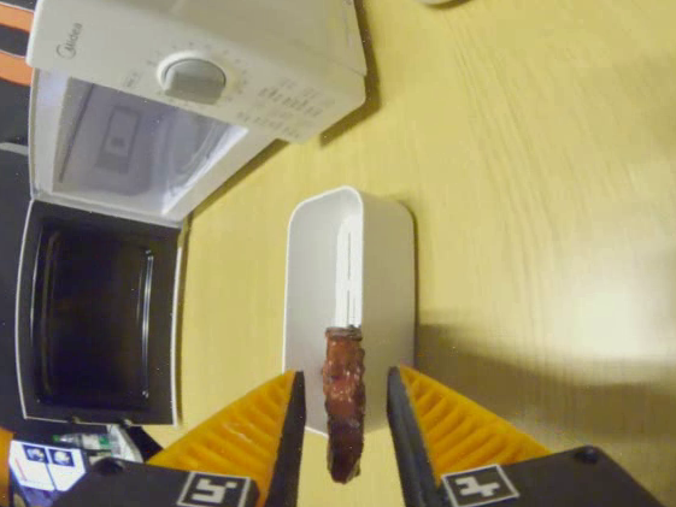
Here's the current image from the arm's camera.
Question: Find how much deeper the microwave at (190, 43) is than the food at (344, 405) in this image.
Answer: about 60mm

Question: Determine whether the spot at (41, 302) is located at a distance greater than 600mm from the camera.
Answer: no

Question: Which of these two is further from the camera: the spot at (92, 390), the spot at (3, 292)?
Answer: the spot at (3, 292)

Question: The spot at (358, 123) and the spot at (591, 267): which of them is farther from the lens?
Answer: the spot at (358, 123)

Question: From this vantage point, how far off is the spot at (636, 354)?
Answer: about 129mm

